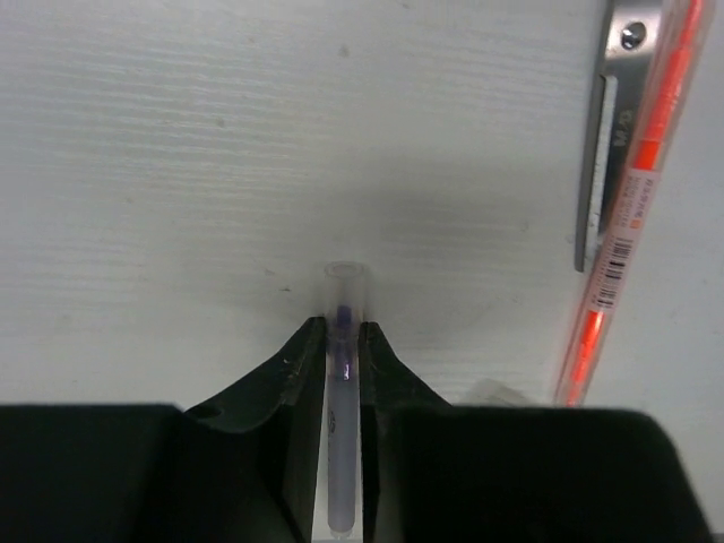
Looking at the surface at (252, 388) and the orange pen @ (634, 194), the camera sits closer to the surface at (252, 388).
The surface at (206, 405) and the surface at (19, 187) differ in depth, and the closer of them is the surface at (206, 405).
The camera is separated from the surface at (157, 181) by 13 centimeters.
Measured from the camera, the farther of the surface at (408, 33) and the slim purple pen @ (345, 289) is the slim purple pen @ (345, 289).
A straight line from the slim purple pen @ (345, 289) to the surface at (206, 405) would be 8 centimeters long.
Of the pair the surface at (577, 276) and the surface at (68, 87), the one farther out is the surface at (577, 276).
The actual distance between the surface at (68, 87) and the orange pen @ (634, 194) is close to 17 centimeters.
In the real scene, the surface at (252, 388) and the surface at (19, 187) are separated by 10 centimeters, point to point.
